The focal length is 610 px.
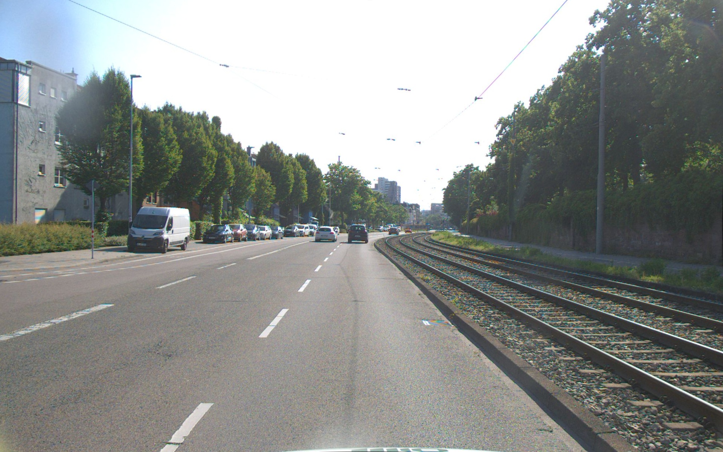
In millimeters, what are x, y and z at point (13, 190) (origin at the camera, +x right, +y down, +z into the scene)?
(-22224, -1903, 38221)

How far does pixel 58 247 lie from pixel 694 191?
28.5m

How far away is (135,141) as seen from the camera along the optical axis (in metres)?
39.2

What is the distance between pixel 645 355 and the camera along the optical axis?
810cm

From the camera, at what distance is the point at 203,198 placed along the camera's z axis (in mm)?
59877

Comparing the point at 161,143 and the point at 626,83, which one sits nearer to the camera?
the point at 626,83

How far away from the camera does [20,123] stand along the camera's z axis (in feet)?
127

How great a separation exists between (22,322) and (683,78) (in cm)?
2864

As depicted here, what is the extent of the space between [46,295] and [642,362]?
39.6ft

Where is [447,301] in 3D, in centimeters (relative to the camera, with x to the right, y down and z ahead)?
(158, 148, 1192)

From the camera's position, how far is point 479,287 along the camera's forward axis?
16906 millimetres

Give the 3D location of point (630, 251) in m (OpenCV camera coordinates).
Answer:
(12.93, 1.35, 29.84)

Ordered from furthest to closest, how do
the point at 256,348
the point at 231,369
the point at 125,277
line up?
1. the point at 125,277
2. the point at 256,348
3. the point at 231,369

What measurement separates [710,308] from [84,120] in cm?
3458

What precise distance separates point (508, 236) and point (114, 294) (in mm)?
50465

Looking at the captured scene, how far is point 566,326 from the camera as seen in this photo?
33.8 feet

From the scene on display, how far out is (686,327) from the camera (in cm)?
1020

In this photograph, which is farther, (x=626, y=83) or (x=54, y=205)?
(x=54, y=205)

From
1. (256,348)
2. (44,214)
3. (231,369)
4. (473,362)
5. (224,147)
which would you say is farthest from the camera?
(224,147)

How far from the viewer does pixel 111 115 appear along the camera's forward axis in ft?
122

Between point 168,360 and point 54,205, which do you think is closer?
point 168,360

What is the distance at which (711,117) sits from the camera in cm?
2548

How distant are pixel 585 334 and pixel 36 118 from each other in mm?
40542
